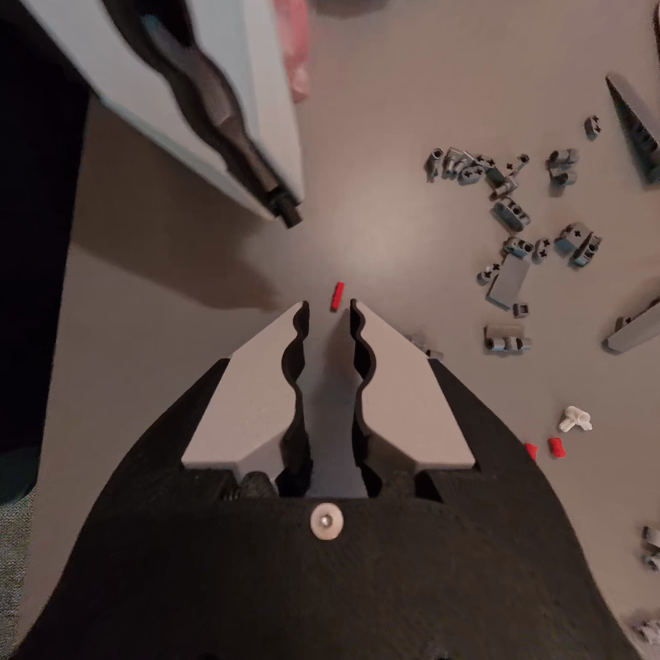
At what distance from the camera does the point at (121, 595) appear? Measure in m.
Maybe 0.041 m.
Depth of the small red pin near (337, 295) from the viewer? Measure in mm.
It's 156 mm away.
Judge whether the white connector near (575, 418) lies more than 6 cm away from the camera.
Yes.
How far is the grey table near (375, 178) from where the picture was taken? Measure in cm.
About 17.2 cm.
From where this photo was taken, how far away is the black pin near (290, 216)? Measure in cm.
Depth: 11.0 cm.
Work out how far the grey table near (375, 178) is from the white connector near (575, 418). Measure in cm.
About 18.2 cm apart.
